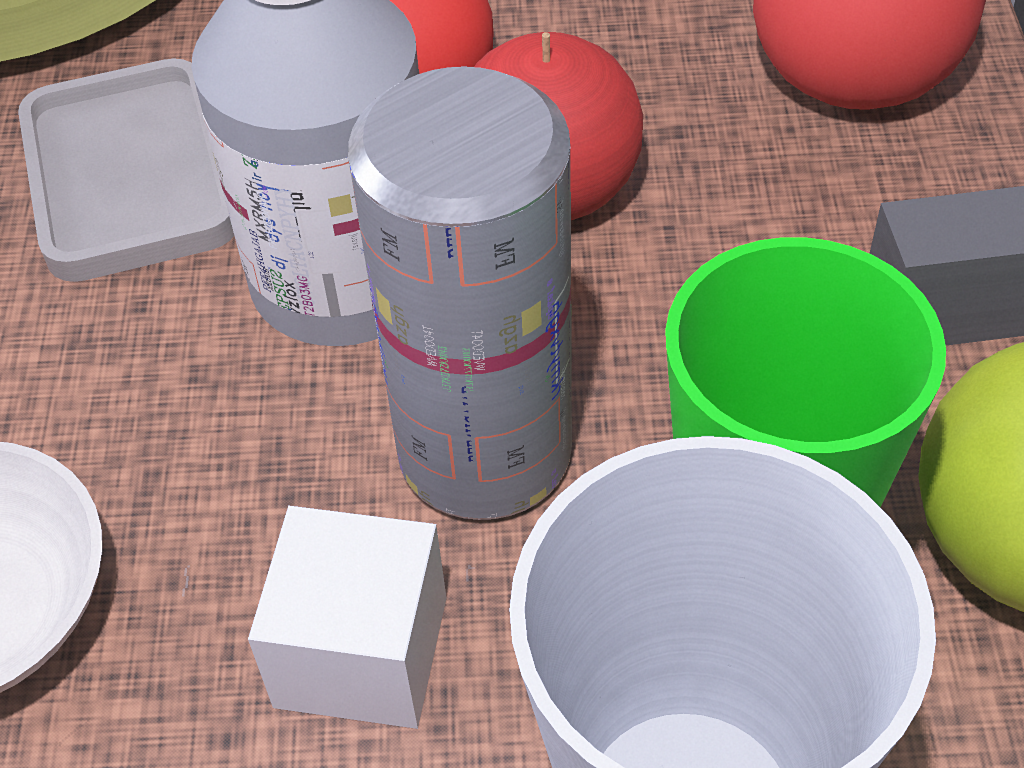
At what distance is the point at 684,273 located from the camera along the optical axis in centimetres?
50.6

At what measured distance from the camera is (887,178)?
53.0 cm

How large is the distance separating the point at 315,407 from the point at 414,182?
146 millimetres

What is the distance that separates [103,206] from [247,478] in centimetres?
13.0

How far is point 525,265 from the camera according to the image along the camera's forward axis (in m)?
0.364

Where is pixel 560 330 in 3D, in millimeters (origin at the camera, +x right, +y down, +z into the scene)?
(13, -14, 398)

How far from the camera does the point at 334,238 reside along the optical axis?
0.452 metres

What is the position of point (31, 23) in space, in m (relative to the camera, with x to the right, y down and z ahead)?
(-0.184, -0.138, 0.579)

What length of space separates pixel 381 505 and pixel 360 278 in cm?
7.1

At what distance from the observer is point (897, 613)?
316mm

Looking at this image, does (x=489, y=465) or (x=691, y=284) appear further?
(x=489, y=465)

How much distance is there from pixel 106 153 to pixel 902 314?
12.10 inches

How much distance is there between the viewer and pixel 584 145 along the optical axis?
48.1cm

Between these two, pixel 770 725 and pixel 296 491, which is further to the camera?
pixel 296 491

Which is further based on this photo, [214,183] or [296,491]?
[214,183]

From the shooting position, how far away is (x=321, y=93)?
41.5cm

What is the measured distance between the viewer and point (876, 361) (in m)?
0.384
